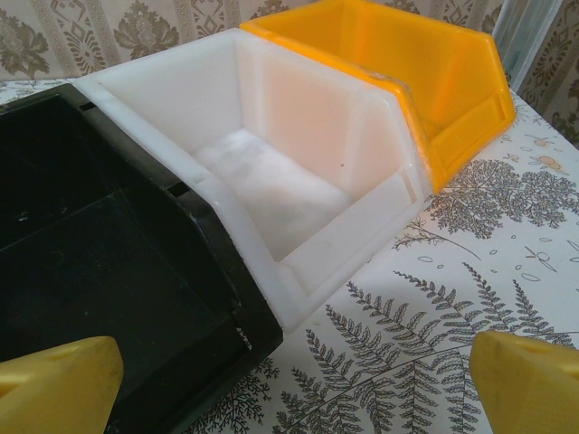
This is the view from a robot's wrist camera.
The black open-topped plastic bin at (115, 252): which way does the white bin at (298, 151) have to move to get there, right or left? left
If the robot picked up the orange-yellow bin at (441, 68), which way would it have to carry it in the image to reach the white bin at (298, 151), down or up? down
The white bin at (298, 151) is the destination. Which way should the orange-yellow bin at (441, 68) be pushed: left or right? left
